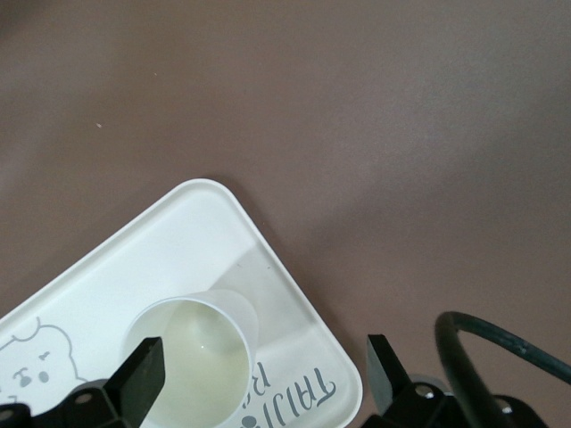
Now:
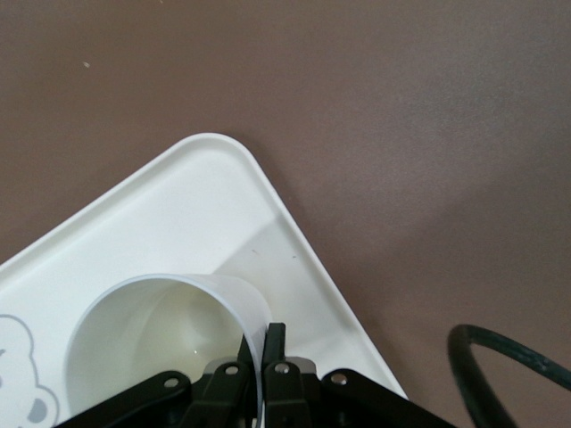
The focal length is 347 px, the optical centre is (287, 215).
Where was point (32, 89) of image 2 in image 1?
[57, 146]
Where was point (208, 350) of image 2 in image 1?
[212, 345]
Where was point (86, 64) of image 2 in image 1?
[99, 125]
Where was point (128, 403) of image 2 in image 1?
on the gripper
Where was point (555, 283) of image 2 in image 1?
[464, 279]
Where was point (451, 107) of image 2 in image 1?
[383, 149]
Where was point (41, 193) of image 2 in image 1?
[69, 228]
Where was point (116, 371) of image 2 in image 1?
hidden
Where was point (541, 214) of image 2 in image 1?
[452, 228]
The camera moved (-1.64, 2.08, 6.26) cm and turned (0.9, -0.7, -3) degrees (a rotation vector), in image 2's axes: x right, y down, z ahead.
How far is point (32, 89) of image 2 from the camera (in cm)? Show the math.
Same point in image 1: (57, 146)
Lens distortion: small
Corrected for the turn = (57, 146) rotated by (-0.9, 0.7, 3) degrees = (68, 140)
Parallax in y = 140 - 89 = 51 px
Pixels from centre = 140 - 215 = -75 px
Depth = (focal length · move down - pixels from centre · move ahead) / parallax = (347 · 2.08 - (-75) · 6.26) / 51 = (721.76 - (-469.5)) / 51 = 1191.26 / 51 = 23.4 cm
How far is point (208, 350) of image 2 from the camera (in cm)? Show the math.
Same point in image 1: (212, 345)
Lens distortion: small
Corrected for the turn = (212, 345) rotated by (-0.9, 0.7, 3) degrees = (209, 347)
Parallax in y = 347 - 350 = -3 px, too small to triangulate
Estimated depth ≈ 20.1 cm
